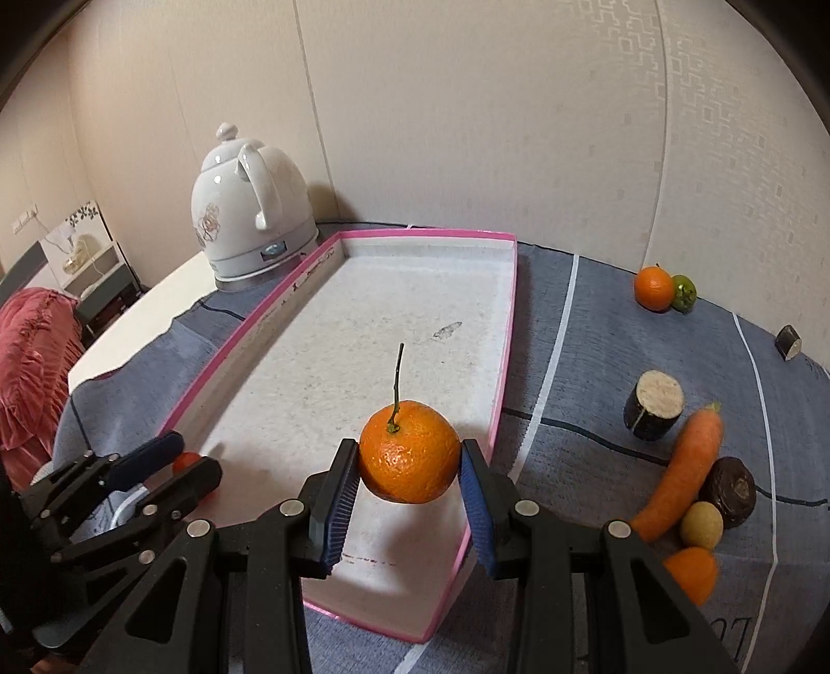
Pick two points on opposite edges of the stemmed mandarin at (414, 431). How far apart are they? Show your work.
Physical span ≈ 3.4 cm
Edge pixels: (374, 413), (460, 451)
Apparent span = √((460 − 374)² + (451 − 413)²) = 94 px
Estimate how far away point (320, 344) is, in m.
0.232
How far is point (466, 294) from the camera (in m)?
0.252
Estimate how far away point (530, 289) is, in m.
0.250
